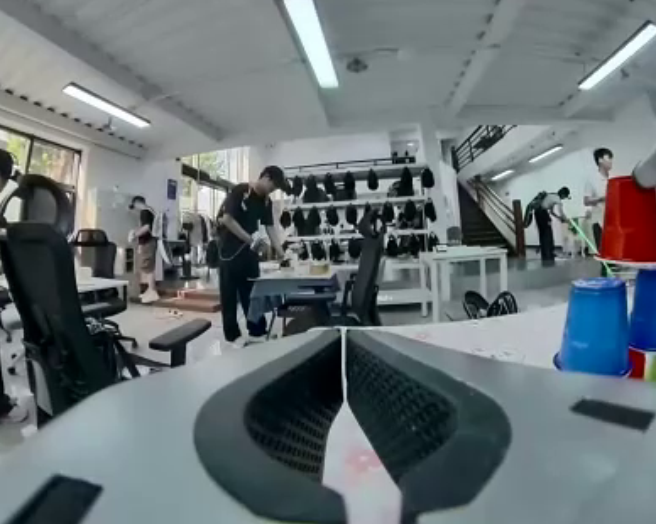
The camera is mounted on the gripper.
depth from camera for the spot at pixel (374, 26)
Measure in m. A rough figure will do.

1.65 m

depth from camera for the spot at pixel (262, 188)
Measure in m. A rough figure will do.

2.19 m

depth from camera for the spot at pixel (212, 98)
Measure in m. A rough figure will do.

2.78 m

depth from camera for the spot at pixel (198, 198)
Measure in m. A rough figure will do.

4.75 m

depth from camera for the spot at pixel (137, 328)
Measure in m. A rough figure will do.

2.73 m

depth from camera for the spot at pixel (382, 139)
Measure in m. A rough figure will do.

4.59 m

